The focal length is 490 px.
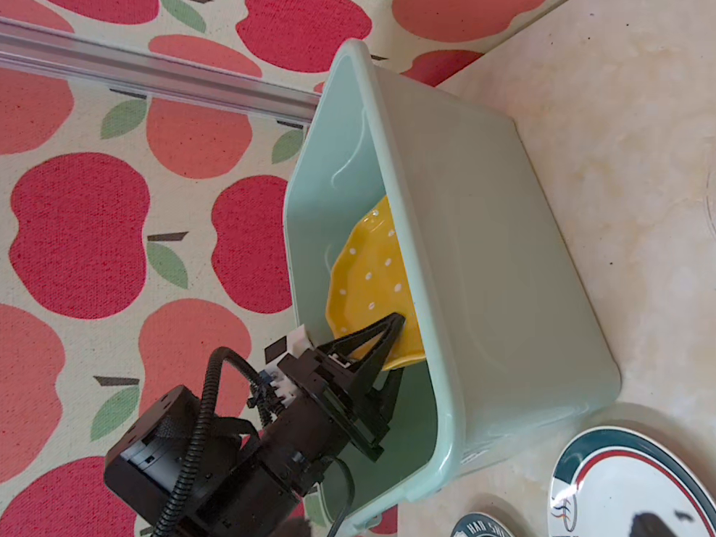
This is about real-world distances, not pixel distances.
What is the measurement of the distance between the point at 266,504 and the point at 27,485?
1.283ft

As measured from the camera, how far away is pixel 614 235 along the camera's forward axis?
380 mm

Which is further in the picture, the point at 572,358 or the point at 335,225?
the point at 335,225

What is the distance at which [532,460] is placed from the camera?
470 millimetres

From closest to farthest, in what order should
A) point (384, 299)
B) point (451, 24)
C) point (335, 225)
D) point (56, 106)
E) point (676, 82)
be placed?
point (676, 82)
point (384, 299)
point (451, 24)
point (335, 225)
point (56, 106)

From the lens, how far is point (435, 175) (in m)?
0.391

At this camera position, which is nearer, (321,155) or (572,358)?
(572,358)

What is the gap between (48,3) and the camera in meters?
0.591

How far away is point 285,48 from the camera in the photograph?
0.636 m

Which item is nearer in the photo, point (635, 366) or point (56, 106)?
point (635, 366)

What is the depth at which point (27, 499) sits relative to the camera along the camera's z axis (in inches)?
25.06

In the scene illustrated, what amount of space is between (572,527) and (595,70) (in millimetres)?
390

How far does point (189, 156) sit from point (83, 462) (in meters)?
0.372

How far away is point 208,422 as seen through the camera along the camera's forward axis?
37.1 centimetres

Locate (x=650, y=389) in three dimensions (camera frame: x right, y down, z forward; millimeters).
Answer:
(233, 91, 346)

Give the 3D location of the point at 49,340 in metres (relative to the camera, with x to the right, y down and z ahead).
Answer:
(-0.339, 0.077, 0.652)

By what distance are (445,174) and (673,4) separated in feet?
0.716

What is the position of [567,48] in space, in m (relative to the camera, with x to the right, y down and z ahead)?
(0.204, -0.202, 0.438)

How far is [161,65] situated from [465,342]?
0.561 meters

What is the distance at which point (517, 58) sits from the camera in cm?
50.4

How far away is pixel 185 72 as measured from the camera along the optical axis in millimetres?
697

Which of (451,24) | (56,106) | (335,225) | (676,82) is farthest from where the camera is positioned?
(56,106)

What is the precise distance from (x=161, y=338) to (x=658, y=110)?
2.060 ft
